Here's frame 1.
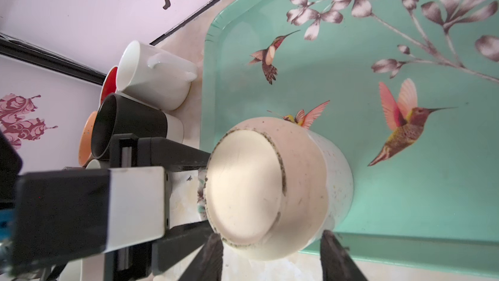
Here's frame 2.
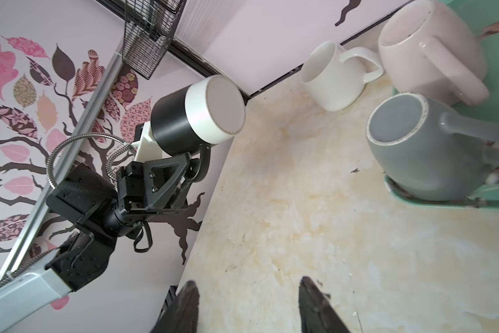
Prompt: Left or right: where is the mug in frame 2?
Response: right

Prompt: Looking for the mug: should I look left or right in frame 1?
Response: left

